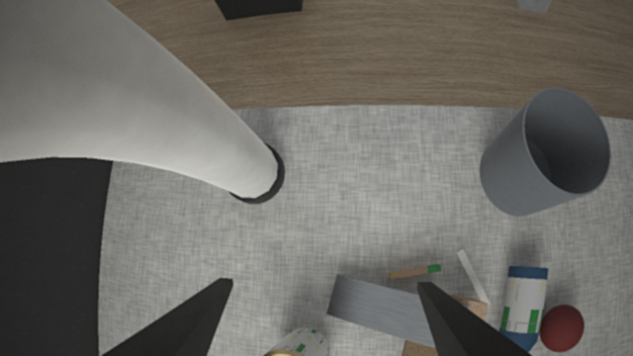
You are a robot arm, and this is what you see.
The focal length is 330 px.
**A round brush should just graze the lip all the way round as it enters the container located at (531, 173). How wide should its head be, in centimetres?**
11.9 centimetres

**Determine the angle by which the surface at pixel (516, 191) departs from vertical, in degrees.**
0 deg

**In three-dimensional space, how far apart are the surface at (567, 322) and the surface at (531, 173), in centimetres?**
21.0 centimetres

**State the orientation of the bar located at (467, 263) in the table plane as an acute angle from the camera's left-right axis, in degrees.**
64 deg

